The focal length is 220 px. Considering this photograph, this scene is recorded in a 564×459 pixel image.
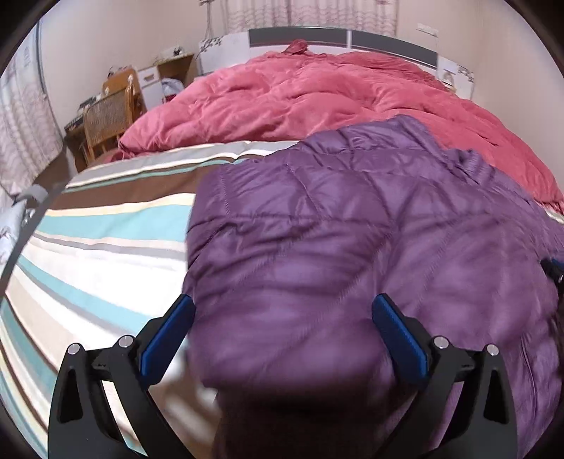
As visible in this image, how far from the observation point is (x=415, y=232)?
12.9cm

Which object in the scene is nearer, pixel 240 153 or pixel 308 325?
pixel 308 325

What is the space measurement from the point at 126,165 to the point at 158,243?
234 mm

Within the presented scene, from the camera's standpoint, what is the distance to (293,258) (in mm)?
117

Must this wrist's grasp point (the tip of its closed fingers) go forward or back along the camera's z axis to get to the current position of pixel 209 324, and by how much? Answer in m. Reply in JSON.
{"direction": "back", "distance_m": 0.031}

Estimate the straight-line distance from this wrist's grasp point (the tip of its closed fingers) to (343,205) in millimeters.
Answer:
71

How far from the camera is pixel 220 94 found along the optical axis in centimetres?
52.4

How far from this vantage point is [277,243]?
12.8cm

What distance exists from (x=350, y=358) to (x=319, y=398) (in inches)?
0.93

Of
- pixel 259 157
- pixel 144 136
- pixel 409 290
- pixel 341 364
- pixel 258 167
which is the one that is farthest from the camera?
pixel 144 136

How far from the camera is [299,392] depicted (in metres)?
0.077

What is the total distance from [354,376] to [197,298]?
9.1cm

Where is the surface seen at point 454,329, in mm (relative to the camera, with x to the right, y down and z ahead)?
(98, 53, 85)

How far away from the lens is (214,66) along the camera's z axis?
1628 mm

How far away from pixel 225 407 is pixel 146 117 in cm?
61.9

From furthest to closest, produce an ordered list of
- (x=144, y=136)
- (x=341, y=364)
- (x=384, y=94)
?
(x=384, y=94) → (x=144, y=136) → (x=341, y=364)

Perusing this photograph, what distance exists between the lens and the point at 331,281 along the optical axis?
108 millimetres

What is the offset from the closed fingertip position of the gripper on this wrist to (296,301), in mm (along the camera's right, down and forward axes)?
(7, -3, -29)

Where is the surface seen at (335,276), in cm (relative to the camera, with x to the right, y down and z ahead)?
(2.8, 2.1, 11.0)

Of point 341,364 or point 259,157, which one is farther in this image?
point 259,157

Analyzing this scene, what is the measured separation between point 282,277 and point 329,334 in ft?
0.124

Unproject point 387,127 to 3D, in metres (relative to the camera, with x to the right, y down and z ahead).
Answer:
(0.121, -0.123, 0.202)

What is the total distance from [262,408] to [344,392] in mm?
39

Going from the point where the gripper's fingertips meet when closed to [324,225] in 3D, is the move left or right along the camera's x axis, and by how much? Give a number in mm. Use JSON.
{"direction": "right", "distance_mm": 27}

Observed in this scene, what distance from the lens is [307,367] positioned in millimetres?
82

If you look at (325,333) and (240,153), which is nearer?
(325,333)

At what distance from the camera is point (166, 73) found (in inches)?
56.83
